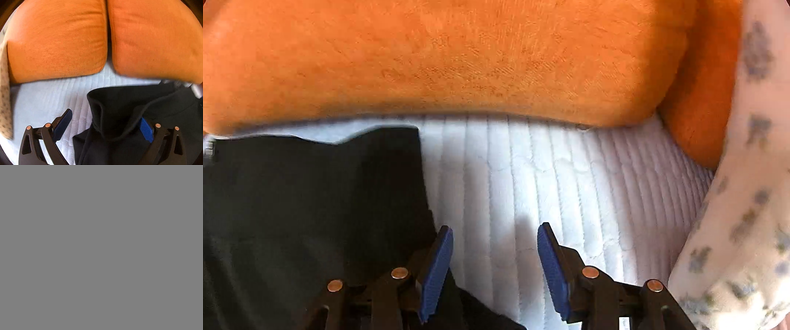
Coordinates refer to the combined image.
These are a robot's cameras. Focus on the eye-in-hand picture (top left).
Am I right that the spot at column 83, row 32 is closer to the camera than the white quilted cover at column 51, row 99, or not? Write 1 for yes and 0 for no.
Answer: 1
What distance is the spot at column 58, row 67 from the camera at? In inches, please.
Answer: Approximately 7.9 inches.
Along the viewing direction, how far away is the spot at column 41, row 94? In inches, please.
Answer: Approximately 7.9 inches.
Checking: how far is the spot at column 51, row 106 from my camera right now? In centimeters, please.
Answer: Approximately 17.6 centimeters.
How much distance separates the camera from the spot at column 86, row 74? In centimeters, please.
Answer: Approximately 22.5 centimeters.
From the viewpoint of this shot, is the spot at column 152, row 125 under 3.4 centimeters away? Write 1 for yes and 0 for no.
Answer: 0
